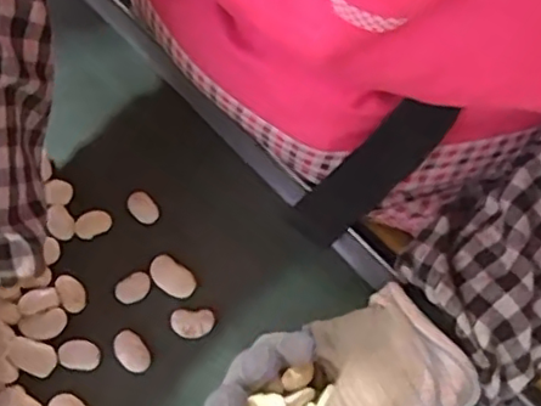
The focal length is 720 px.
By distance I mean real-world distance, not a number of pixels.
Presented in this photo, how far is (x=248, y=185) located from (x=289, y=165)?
4.4 cm

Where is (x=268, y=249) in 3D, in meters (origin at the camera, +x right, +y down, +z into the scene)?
(-0.002, 0.029, 0.451)

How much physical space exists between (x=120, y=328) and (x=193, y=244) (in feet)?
0.22

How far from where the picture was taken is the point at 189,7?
1.266 ft

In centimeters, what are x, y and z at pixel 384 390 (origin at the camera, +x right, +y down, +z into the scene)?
(5.6, 9.2, 35.7)

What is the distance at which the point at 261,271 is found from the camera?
447mm

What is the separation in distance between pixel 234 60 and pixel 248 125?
47mm

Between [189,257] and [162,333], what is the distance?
0.165ft

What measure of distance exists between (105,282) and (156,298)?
0.03 metres

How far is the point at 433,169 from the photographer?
15.78 inches

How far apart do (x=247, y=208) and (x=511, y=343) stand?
18.0 cm

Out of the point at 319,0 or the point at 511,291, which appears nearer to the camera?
the point at 319,0

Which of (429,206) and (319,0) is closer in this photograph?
(319,0)

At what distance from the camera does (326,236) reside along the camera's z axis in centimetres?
43.2

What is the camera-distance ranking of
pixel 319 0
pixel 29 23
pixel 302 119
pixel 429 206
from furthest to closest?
pixel 429 206 → pixel 302 119 → pixel 29 23 → pixel 319 0

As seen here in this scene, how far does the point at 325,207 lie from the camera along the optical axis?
1.352ft

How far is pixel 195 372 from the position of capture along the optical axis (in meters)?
0.42

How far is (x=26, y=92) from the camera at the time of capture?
13.68 inches

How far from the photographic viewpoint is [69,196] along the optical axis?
0.45 metres

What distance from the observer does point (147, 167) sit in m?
0.47

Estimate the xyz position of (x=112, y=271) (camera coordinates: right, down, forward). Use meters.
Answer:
(-0.097, 0.042, 0.438)

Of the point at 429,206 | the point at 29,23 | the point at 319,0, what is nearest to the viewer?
the point at 319,0

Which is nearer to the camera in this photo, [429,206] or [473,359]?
[473,359]
